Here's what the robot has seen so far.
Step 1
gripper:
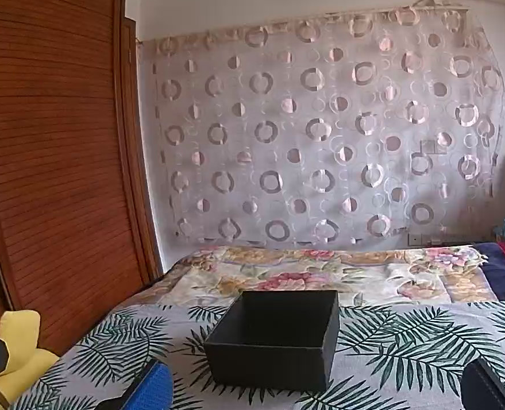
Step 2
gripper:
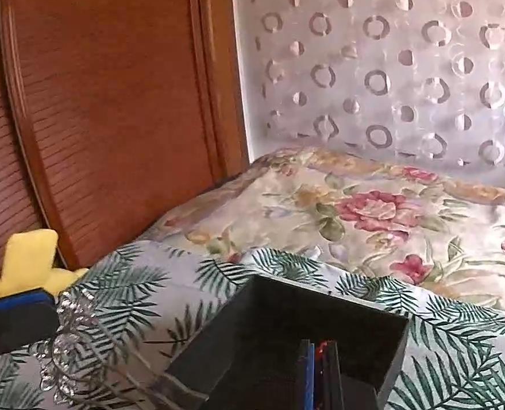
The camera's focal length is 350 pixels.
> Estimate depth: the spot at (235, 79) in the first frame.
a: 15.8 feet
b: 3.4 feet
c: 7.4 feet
c
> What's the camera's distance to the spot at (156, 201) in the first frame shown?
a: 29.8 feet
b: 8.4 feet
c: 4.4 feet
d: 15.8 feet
b
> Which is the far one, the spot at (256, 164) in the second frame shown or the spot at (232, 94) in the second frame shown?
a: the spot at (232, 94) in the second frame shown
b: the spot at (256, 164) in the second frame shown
a
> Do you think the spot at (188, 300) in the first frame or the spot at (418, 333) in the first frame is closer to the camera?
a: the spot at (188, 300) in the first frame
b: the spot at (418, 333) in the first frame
b
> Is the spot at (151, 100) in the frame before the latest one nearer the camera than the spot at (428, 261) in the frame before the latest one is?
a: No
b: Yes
a
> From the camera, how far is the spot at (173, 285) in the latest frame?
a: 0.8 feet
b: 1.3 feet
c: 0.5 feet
b
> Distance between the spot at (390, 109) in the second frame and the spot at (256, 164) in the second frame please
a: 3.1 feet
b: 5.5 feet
a
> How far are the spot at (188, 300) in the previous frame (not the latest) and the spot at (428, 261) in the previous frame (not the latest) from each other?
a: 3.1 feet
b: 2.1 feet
a
